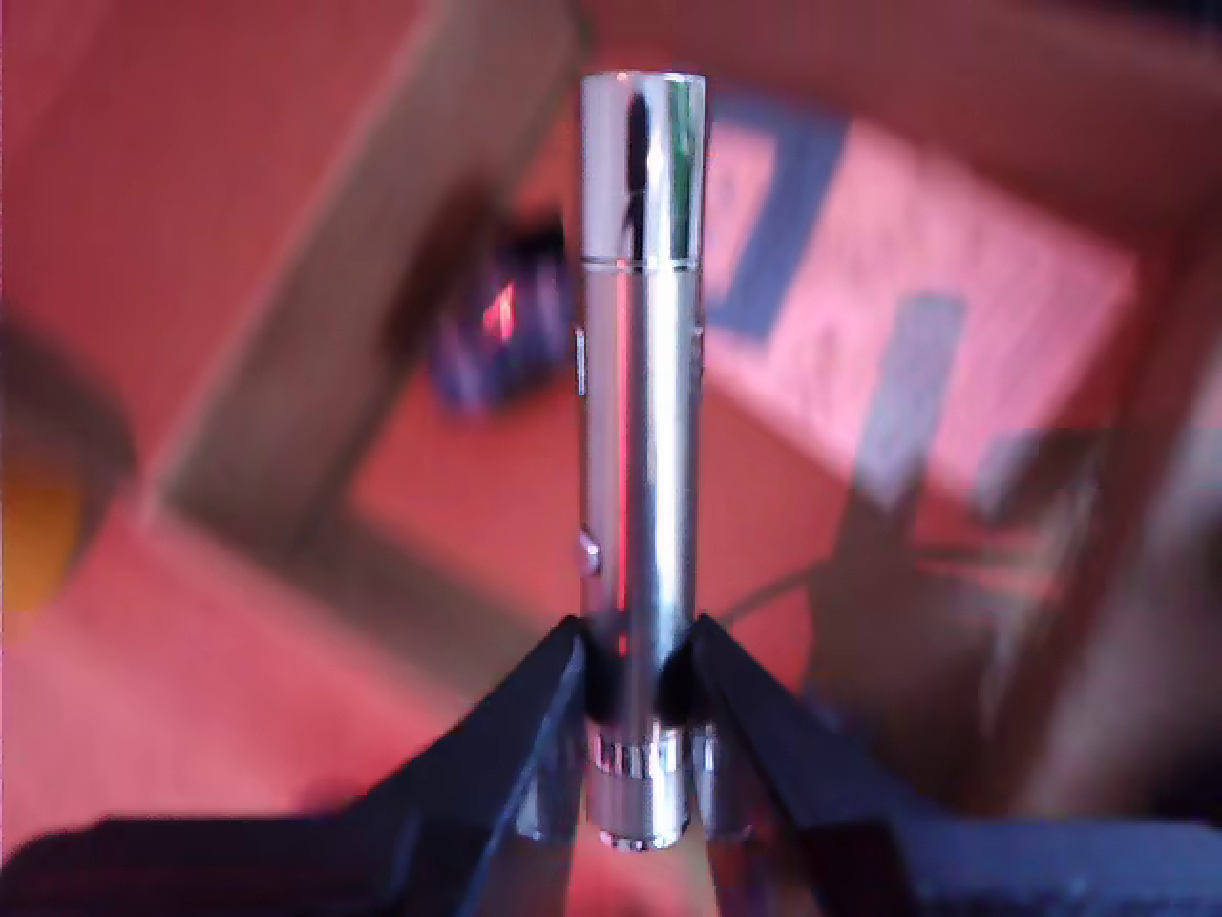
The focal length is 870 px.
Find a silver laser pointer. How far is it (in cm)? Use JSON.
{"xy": [642, 119], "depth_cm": 10.0}
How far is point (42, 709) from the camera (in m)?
0.283
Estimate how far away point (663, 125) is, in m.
0.101
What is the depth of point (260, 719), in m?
0.268
